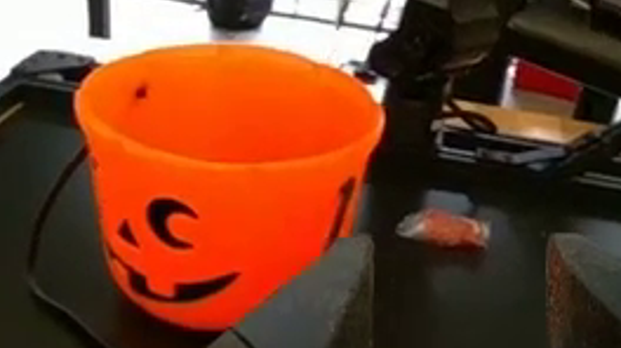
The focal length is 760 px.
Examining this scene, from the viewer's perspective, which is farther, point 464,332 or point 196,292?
point 464,332

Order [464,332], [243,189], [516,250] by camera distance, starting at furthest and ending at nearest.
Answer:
[516,250] → [464,332] → [243,189]

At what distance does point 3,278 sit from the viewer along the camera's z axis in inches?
19.80

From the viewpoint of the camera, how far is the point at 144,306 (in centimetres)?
46.0

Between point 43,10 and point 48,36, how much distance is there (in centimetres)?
31.7

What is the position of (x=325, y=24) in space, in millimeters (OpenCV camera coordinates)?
(74, -668, 3383)

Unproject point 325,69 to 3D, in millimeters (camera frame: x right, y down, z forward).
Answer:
(11, -70, 509)

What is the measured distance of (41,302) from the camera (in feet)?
1.596

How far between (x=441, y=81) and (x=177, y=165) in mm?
332

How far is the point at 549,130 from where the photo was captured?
0.779 m

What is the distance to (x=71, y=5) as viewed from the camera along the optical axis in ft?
11.056

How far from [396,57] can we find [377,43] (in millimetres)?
26

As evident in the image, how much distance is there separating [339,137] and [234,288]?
0.407ft

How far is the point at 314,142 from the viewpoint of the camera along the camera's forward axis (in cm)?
51.9

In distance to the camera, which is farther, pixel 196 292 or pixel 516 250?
pixel 516 250

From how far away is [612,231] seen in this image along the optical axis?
2.041 ft

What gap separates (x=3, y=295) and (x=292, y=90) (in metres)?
0.225

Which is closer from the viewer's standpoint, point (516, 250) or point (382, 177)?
point (516, 250)

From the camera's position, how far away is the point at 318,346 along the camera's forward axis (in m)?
0.073

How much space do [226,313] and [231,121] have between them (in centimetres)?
15.0

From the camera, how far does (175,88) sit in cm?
52.2

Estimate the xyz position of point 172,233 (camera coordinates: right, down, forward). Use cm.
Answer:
(-7.2, 3.2, 41.3)

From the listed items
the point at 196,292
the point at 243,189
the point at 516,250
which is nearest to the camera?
the point at 243,189
